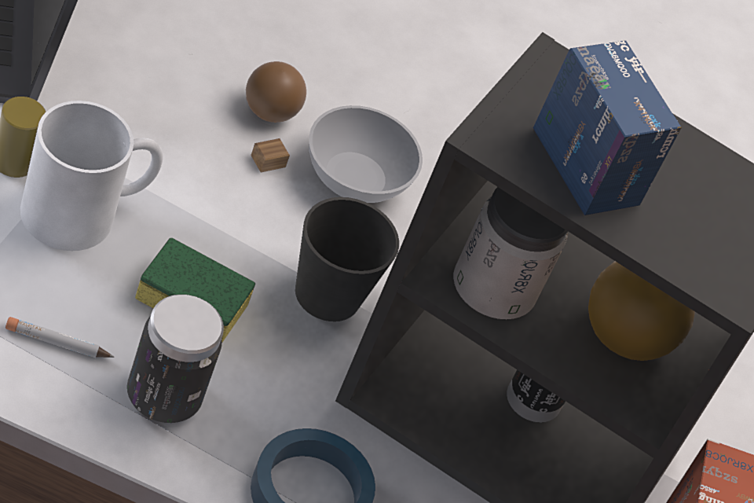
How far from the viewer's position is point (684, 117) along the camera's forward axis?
2.260 meters

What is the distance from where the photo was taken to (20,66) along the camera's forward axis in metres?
2.048

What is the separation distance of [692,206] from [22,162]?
0.612m

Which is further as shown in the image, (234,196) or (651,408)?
(234,196)

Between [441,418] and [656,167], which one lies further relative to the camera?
[441,418]

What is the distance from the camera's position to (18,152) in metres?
1.952

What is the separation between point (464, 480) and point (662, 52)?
0.624m

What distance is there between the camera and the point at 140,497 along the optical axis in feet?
5.976

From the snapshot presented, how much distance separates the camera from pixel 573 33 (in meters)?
2.297

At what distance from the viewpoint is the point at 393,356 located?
1.946 metres

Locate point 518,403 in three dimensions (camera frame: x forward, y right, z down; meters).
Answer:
(1.934, 0.122, 0.131)

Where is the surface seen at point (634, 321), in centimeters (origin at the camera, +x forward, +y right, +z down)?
(174.4, 20.0, 5.4)

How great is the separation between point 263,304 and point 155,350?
188mm

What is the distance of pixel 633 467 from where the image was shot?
6.357ft

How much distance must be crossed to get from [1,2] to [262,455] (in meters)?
0.542

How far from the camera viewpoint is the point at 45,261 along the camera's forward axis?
1927 millimetres

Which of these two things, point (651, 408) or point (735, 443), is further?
point (735, 443)

